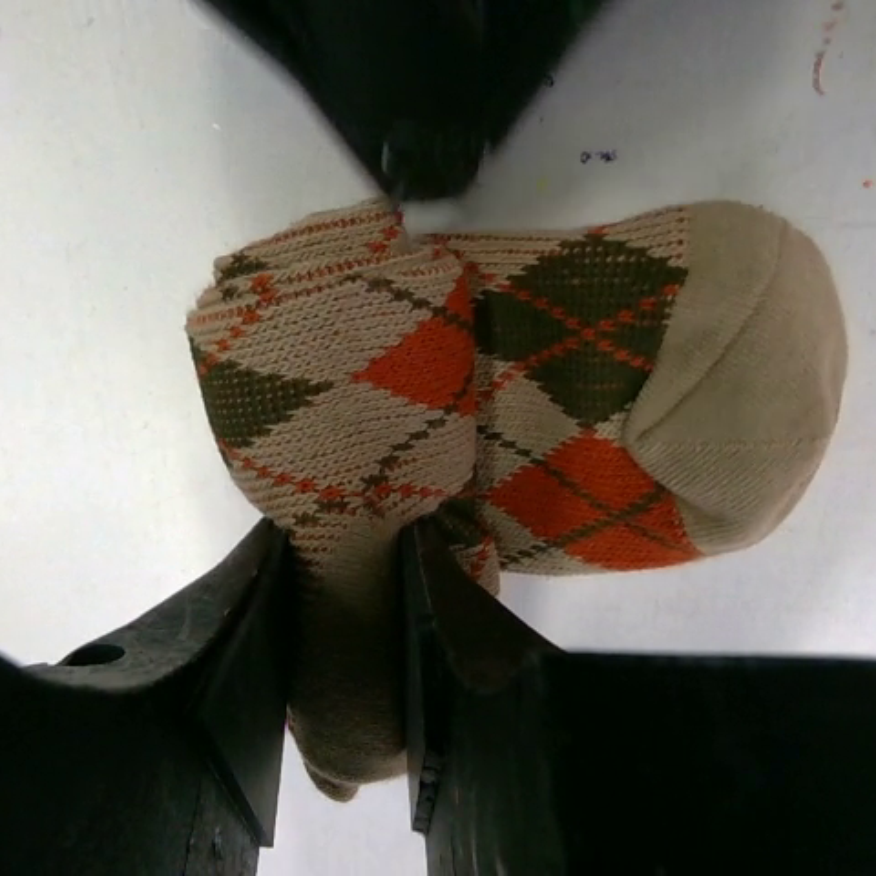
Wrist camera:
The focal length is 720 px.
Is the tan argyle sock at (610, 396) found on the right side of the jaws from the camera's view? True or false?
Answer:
true
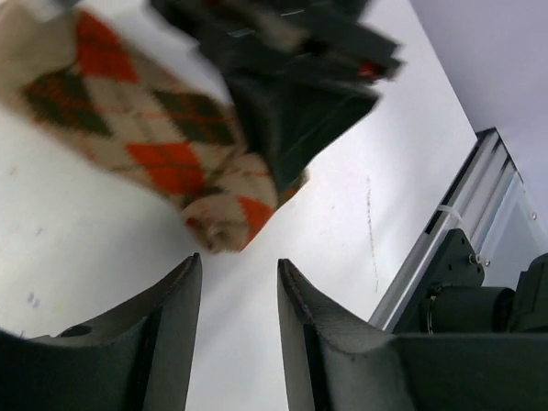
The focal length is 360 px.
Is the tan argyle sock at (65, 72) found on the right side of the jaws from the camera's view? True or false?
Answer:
false
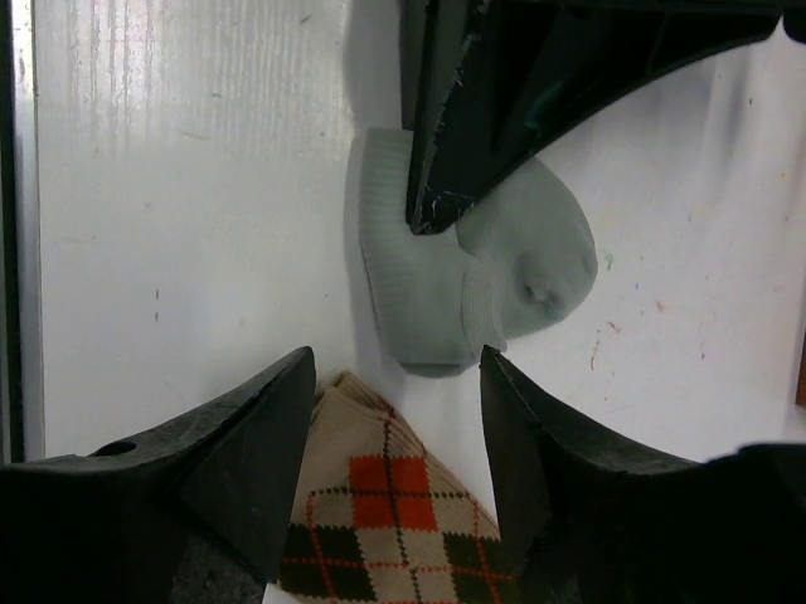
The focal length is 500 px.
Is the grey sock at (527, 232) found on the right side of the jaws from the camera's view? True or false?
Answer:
true
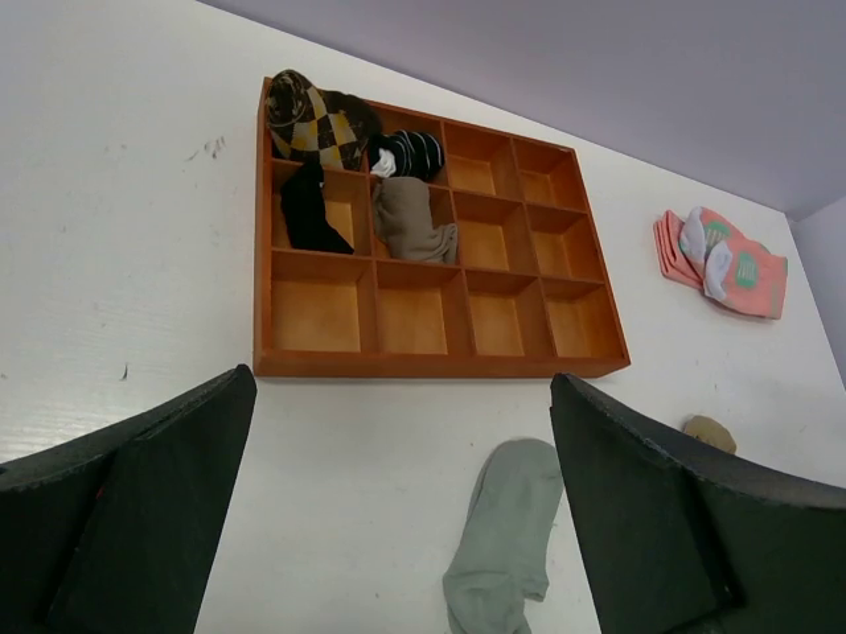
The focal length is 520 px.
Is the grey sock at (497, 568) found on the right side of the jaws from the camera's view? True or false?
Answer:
true
